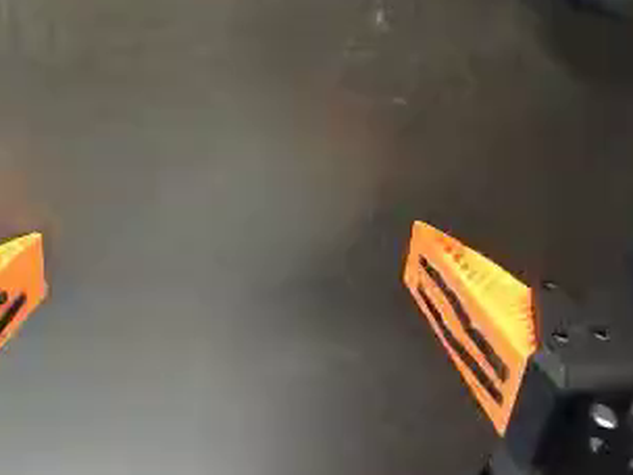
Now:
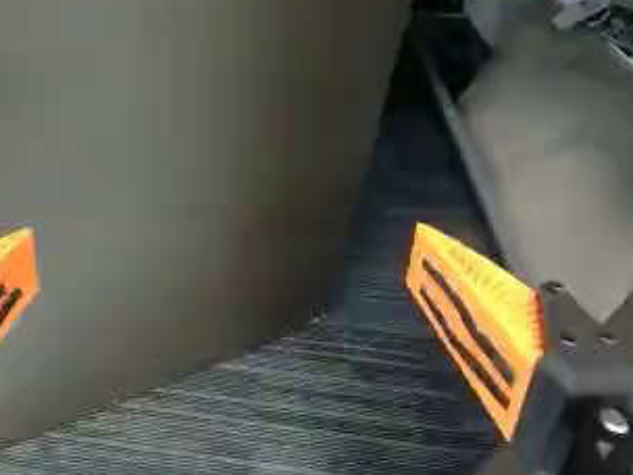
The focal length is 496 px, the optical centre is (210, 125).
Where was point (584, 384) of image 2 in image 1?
on the gripper
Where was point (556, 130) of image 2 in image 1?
hidden
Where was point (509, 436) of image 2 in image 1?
on the gripper
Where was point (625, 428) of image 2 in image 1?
on the gripper
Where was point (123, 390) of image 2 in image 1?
out of view
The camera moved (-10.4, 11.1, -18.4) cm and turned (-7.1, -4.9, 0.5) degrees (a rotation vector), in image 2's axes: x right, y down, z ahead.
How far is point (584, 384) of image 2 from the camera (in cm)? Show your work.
Same point in image 1: it moves with the camera, so can't triangulate
Depth by eye ≈ 10.8 cm
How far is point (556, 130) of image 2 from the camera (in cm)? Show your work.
Same point in image 1: hidden, so can't triangulate
Depth by eye ≈ 122.6 cm
